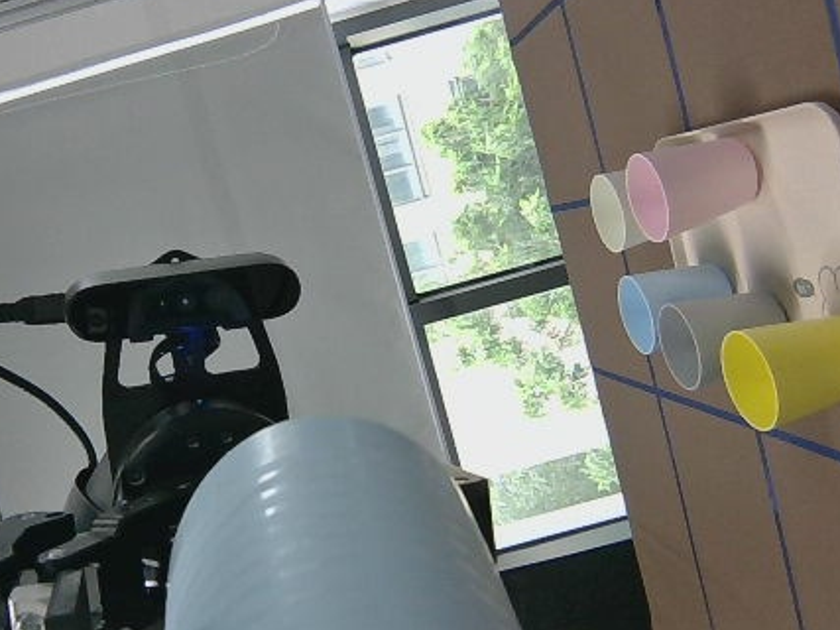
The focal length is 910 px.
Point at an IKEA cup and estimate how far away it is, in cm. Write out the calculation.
Position in the image: (644, 294)
Edge pixels: (623, 324), (706, 264)
Size in the image = √((706 - 623)² + (324 - 264)²) = 102 px
Actual size ≈ 9.7 cm
Distance from the camera = focal length × actual size / size in the image = 910 × 9.7 / 102 = 86.5 cm
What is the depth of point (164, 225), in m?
2.22
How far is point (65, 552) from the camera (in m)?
0.25
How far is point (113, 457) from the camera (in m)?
0.33
